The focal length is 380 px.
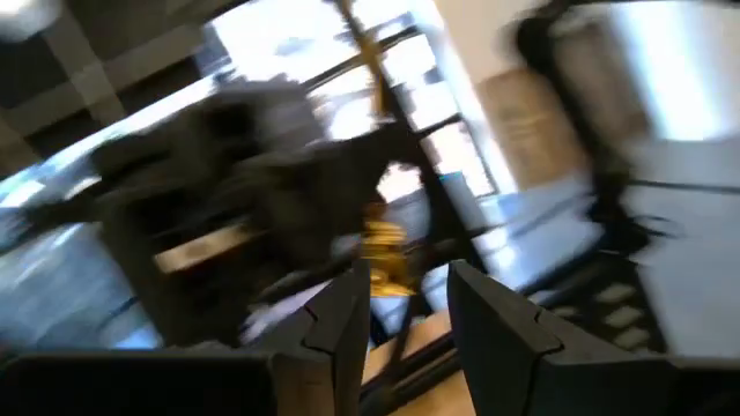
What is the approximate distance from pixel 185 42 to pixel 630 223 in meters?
2.808

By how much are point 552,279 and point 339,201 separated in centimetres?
56.4

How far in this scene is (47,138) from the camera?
8.077 ft

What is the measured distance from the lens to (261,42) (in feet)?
9.418

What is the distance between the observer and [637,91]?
3228 mm

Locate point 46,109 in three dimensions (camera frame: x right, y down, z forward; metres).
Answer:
(-2.154, -0.677, 2.440)

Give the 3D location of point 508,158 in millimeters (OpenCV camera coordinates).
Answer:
(1200, -472, 3329)

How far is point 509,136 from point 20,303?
394.0 centimetres

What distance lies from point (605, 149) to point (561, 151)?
300.8 cm

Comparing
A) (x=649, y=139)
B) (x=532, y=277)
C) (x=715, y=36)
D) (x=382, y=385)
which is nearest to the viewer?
(x=382, y=385)

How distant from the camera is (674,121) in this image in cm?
273.5

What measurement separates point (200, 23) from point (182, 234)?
9.775 feet

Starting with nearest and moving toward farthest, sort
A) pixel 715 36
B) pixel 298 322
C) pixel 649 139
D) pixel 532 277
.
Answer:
pixel 298 322, pixel 532 277, pixel 715 36, pixel 649 139

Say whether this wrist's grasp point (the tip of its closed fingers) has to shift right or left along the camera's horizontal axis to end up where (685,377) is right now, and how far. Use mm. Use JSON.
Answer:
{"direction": "right", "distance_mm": 19}

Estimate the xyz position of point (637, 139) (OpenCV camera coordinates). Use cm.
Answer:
(227.2, -62.5, 318.7)

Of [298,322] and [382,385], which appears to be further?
[382,385]

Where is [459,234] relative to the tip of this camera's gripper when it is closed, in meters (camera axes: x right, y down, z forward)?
(0.114, 0.013, 0.429)

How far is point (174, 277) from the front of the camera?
128 millimetres

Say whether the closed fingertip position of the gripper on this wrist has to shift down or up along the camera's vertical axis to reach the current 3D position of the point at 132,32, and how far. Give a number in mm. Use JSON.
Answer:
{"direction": "up", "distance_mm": 1197}

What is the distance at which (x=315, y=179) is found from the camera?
0.579 feet

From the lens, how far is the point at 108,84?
2448 mm

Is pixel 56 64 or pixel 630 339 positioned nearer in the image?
pixel 630 339

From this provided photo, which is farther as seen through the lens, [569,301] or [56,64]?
[56,64]

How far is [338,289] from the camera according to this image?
0.277 ft

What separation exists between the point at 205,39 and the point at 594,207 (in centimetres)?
275.2

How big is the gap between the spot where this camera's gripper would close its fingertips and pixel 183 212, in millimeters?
93

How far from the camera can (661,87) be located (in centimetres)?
269.4
